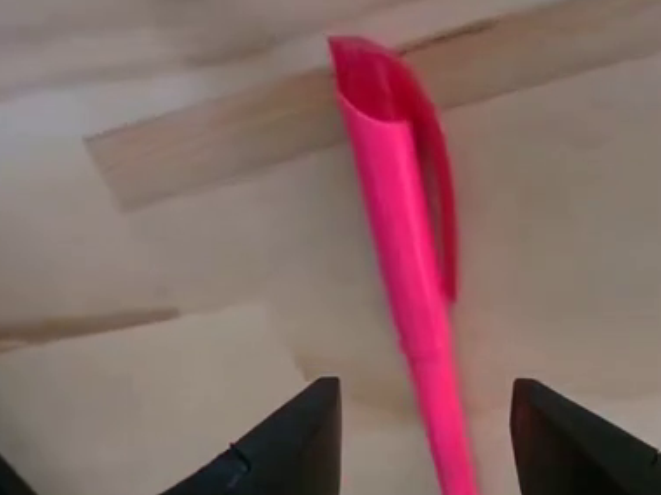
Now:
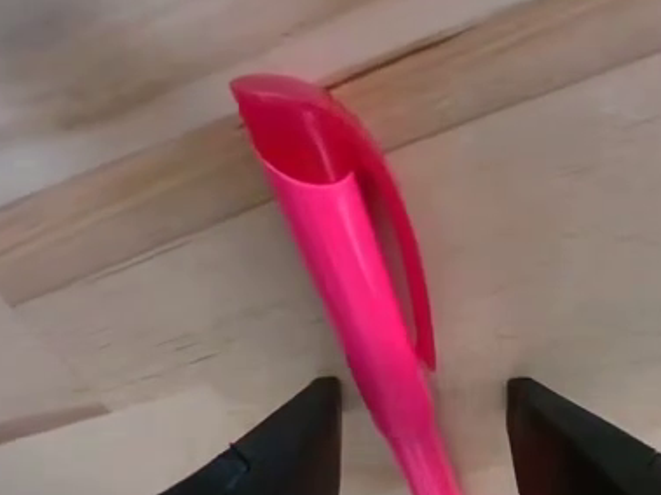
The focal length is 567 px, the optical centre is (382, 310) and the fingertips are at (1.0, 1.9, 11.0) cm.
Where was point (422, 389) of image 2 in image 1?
[444, 331]
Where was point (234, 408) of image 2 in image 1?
[286, 325]
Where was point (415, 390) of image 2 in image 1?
[437, 331]
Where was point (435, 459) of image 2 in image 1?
[448, 403]
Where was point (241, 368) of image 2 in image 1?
[296, 289]
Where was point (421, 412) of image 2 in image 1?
[440, 354]
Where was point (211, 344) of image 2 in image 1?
[275, 264]
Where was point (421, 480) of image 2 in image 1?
[433, 424]
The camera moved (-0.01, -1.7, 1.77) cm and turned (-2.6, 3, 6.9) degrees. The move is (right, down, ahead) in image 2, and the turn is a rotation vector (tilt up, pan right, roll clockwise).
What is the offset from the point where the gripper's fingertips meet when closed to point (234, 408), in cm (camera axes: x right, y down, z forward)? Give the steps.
In image 1: (286, 325)
Lens distortion: small
Without the rotation = (286, 325) rotated by (2.6, -3, -6.9) degrees = (256, 313)
Shift in y = 313 − 408 = -95 px
Pixels from centre = 313 − 310 = 3 px
Depth = (focal length × move down − pixels from centre × move ahead) / shift = (567 × (-1.7) − 3 × 1.77) / (-95) = (-963.9 − 5.31) / (-95) = -969.21 / (-95) = 10.2 cm
Right of the camera = (x − centre x) × depth / focal length = (234 − 382) × 10.2 / 567 = -2.7 cm
Down from the camera = (y − centre y) × depth / focal length = (408 − 310) × 10.2 / 567 = 1.8 cm
Offset = (right, down, depth) − fingertips = (-2.7, 1.8, 10.2) − (1.0, 1.9, 11.0) = (-3.7, -0.1, -0.8) cm
Would the fingertips close on that exact spot? maybe
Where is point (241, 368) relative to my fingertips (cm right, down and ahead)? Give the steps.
In image 1: (296, 289)
Lens distortion: small
Without the rotation = (296, 289) rotated by (2.6, -3, -6.9) degrees = (262, 275)
Shift in y = 275 − 368 = -93 px
Pixels from centre = 275 − 310 = -35 px
Depth = (focal length × move down − pixels from centre × move ahead) / shift = (567 × (-1.7) − (-35) × 1.77) / (-93) = (-963.9 − (-61.95)) / (-93) = -901.95 / (-93) = 9.7 cm
Right of the camera = (x − centre x) × depth / focal length = (241 − 382) × 9.7 / 567 = -2.4 cm
Down from the camera = (y − centre y) × depth / focal length = (368 − 310) × 9.7 / 567 = 1.0 cm
Offset = (right, down, depth) − fingertips = (-2.4, 1.0, 9.7) − (1.0, 1.9, 11.0) = (-3.4, -0.9, -1.3) cm
Would the fingertips close on that exact spot? maybe
